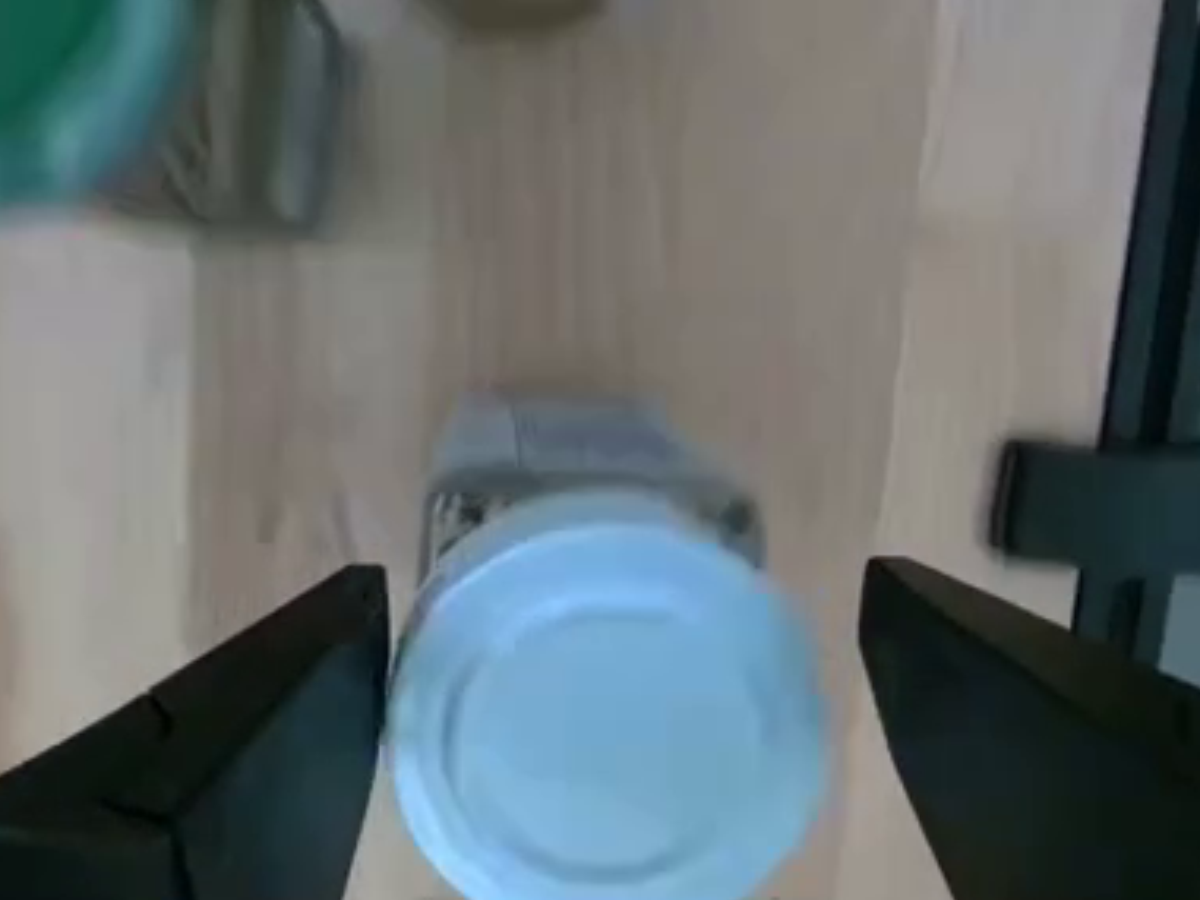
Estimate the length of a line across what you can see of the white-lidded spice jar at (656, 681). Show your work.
Actual size: about 4.3 cm
Edges: (396, 650), (822, 701)
Apparent size = sqrt((822 - 396)^2 + (701 - 650)^2) = 429 px
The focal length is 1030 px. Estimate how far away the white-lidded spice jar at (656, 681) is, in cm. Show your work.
Depth = focal length * actual size / apparent size = 1030 * 4.3 / 429 = 10.3 cm
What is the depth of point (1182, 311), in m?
0.210
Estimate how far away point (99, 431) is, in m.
0.209
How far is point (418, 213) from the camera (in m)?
0.203
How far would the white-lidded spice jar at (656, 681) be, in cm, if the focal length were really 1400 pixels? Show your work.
Depth = focal length * actual size / apparent size = 1400 * 4.3 / 429 = 14.0 cm
